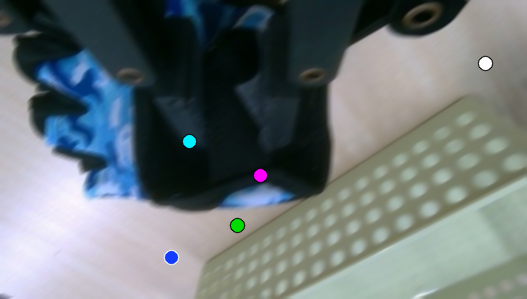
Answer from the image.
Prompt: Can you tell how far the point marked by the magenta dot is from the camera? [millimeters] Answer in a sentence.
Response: The depth of the point marked by the magenta dot is 90 mm.

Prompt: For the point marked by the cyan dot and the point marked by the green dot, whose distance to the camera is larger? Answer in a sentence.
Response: Of the pair the point marked by the cyan dot and the point marked by the green dot, the one farther out is the point marked by the green dot.

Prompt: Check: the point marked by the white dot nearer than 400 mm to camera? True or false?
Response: True

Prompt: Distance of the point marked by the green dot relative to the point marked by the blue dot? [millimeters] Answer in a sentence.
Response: The distance of the point marked by the blue dot from the point marked by the green dot is about 78 mm.

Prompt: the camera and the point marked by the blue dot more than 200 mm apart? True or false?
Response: True

